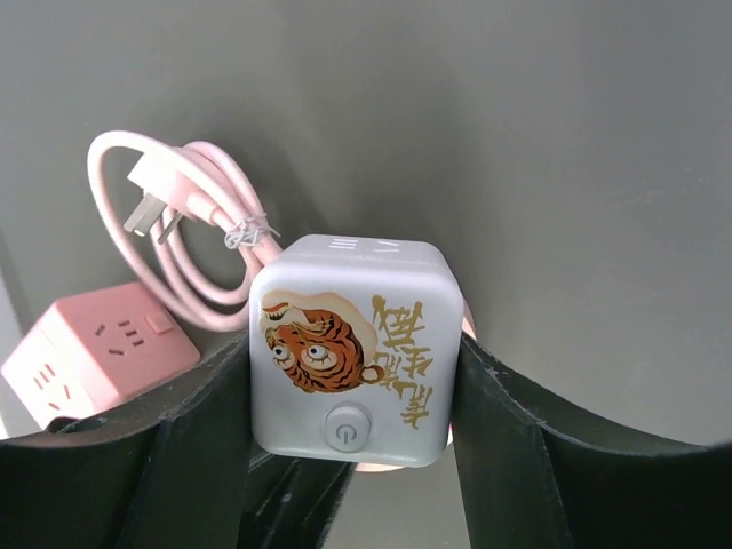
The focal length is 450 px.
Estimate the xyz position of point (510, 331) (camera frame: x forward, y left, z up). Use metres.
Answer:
(0.204, -0.066, -0.024)

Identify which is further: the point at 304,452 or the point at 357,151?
the point at 357,151

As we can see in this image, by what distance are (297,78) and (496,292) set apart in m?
0.139

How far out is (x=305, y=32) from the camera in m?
0.211

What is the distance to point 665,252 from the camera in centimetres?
17.9

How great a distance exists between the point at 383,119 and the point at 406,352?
0.128m

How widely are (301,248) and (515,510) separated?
0.290 ft

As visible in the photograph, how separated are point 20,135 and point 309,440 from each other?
29.0cm

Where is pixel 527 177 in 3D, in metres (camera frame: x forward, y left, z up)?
(0.191, -0.069, 0.043)

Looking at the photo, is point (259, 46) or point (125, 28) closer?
point (259, 46)

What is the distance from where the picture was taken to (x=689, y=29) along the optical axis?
0.165m

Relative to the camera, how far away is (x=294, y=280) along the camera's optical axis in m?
0.118

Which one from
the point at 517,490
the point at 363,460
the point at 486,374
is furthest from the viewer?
the point at 363,460

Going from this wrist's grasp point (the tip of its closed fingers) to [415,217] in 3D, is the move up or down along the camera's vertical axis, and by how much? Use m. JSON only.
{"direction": "up", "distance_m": 0.048}

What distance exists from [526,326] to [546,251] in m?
0.035

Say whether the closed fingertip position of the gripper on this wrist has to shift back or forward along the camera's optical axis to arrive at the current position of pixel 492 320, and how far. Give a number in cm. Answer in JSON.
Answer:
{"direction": "forward", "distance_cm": 5.7}

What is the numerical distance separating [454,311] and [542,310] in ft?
0.322

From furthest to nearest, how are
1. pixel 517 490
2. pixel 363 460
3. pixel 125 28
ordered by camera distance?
pixel 125 28 → pixel 363 460 → pixel 517 490

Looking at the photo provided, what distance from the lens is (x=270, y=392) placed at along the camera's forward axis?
0.403 ft

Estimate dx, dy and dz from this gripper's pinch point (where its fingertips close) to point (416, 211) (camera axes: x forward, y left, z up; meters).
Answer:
(0.060, -0.027, 0.051)

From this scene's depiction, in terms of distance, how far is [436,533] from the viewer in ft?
0.767

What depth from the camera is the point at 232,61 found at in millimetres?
226

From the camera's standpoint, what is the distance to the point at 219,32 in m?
0.226

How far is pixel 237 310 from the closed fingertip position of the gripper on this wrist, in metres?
0.121

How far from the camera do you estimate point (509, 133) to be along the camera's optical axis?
0.190 meters

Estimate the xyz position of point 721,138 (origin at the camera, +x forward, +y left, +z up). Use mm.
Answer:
(167, -134, 53)

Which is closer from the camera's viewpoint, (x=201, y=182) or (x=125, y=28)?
(x=201, y=182)
